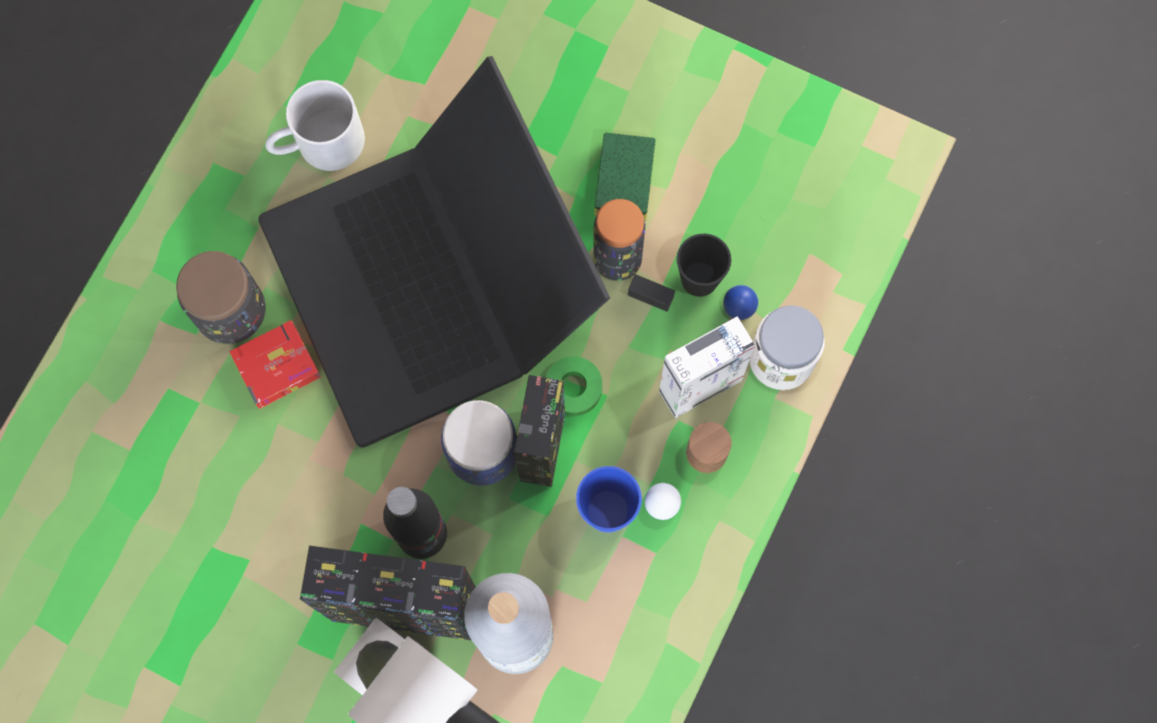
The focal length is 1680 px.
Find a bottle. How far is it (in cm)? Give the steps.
Position in the image: (510, 623)
Edge pixels: (470, 637), (549, 610)
Span in the image = √((549 − 470)² + (637 − 610)²) = 83 px
Real span ≈ 8.5 cm
Depth = focal length × real span ÷ span in the image = 1680 × 8.5 ÷ 83 = 172.0 cm
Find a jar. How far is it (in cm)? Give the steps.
Position in the image: (618, 239)
Edge pixels: (594, 238), (644, 240)
Span in the image = √((644 − 594)² + (240 − 238)²) = 50 px
Real span ≈ 5.8 cm
Depth = focal length × real span ÷ span in the image = 1680 × 5.8 ÷ 50 = 194.9 cm
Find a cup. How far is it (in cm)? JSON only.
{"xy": [702, 263], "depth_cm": 207.4}
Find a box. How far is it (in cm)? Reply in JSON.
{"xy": [540, 430], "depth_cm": 184.7}
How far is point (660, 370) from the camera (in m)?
2.04
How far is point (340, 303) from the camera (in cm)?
205.5
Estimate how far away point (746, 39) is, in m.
2.98
